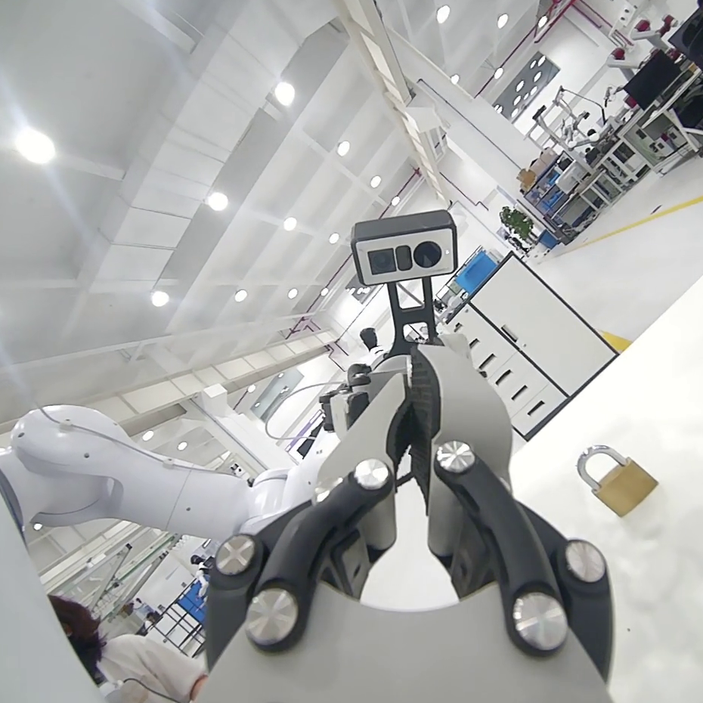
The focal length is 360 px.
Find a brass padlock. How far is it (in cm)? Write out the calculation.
Position in the image: (627, 485)
Endpoints: (596, 496), (628, 459)
Size in the image = √((628 - 596)² + (496 - 459)²) = 49 px
Actual size ≈ 4.1 cm
Distance from the camera = focal length · actual size / size in the image = 360 · 4.1 / 49 = 30.1 cm
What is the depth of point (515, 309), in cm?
208.0
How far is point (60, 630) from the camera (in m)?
0.283
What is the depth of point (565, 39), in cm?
526.5
